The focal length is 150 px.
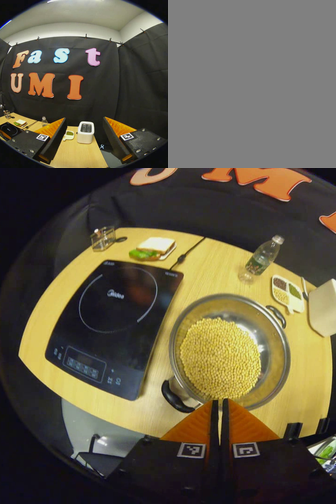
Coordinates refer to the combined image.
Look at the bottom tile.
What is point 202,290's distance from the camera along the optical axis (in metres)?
0.33

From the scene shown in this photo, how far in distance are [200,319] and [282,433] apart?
382mm

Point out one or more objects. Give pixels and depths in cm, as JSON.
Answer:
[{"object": "cooktop", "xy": [115, 322], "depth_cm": 26.8}, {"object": "pot", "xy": [276, 352], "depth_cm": 24.0}]

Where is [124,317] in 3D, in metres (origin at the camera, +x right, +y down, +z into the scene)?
(-0.084, -0.037, 0.270)

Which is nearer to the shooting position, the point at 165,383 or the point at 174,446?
the point at 174,446

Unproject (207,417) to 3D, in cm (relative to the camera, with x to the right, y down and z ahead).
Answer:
(2.6, 7.3, 9.9)

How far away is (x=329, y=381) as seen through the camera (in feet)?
0.76

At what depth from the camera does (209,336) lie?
0.928 feet

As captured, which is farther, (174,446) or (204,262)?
(204,262)

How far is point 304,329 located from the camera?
0.949ft

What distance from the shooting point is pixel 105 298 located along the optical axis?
0.29 metres

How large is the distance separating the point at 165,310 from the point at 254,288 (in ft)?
0.85

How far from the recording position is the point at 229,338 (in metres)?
0.28

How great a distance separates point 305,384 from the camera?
241mm

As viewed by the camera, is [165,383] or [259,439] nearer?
[259,439]

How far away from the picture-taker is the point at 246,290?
333 millimetres

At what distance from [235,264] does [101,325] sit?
1.324 feet

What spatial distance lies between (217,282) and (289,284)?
259mm
